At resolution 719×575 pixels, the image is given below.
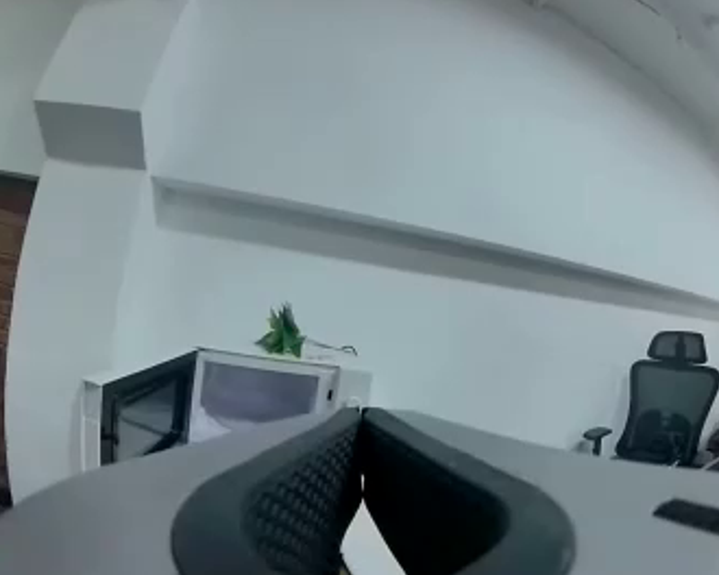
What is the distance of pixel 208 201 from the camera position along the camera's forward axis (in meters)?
1.117

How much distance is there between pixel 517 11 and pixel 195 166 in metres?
1.908

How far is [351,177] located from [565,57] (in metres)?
1.612

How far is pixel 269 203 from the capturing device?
3.692ft

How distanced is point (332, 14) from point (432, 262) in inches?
44.60

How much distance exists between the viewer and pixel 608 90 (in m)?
1.559

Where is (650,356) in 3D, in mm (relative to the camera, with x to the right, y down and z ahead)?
(1700, 444, 1556)

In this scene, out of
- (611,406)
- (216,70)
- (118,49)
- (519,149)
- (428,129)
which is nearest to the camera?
(118,49)

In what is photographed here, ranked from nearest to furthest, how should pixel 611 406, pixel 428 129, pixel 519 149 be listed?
pixel 428 129 < pixel 519 149 < pixel 611 406

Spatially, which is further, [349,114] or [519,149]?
[519,149]

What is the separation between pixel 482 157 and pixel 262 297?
1.034 m

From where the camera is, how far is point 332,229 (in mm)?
1235

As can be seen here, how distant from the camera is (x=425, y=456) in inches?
3.19

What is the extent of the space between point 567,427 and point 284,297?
159.7cm

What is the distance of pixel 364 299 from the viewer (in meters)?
1.262

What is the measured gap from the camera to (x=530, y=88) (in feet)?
4.450

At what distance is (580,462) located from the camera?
0.069m

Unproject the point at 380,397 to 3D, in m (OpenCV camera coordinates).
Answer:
(0.080, 0.433, 1.267)

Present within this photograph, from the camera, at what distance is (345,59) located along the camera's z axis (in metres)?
1.095

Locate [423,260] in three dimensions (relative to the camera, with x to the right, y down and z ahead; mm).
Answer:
(264, -110, 1327)

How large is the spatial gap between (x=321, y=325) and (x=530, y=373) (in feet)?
3.372

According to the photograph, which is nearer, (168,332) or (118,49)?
(118,49)

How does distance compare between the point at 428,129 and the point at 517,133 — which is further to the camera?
the point at 517,133
